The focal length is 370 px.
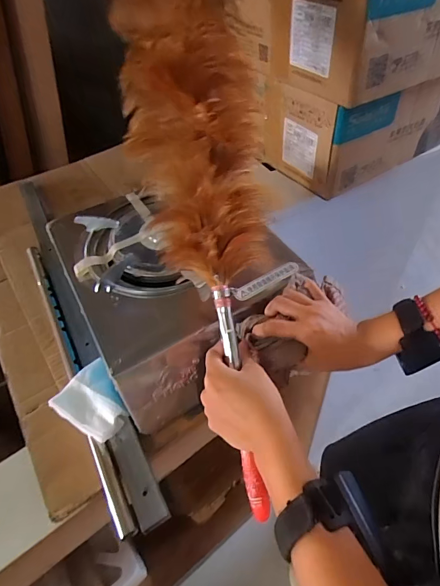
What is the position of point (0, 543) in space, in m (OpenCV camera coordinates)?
(-0.228, 0.263, 0.430)

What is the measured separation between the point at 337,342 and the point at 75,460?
1.083 ft

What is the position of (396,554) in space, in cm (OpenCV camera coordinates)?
(18.3, 26.8, 37.9)

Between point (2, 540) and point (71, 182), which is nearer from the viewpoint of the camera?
point (2, 540)

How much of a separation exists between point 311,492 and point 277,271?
29.2 cm

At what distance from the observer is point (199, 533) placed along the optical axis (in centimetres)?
108.6

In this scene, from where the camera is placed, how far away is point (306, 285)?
1.457 ft

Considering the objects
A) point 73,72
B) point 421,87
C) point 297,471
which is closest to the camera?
point 297,471

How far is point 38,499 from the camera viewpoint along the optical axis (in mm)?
444

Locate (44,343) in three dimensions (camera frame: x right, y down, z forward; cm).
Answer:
(-25.0, 7.1, 56.8)

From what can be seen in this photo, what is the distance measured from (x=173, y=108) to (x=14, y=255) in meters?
0.436

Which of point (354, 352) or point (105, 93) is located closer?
point (354, 352)

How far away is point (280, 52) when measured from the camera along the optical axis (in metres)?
0.690

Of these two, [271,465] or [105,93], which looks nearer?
[271,465]

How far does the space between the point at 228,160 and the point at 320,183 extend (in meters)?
0.412

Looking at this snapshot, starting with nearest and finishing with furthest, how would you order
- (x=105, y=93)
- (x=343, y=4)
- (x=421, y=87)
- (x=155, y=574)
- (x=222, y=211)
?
(x=222, y=211), (x=343, y=4), (x=421, y=87), (x=155, y=574), (x=105, y=93)

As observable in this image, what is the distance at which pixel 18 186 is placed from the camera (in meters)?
0.813

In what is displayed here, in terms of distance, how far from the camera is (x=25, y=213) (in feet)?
2.468

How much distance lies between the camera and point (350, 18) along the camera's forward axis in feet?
1.724

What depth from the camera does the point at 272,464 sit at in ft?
1.001

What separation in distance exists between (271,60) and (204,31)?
0.401 m

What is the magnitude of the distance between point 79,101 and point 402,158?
1348 millimetres

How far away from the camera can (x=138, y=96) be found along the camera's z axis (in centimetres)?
41.8
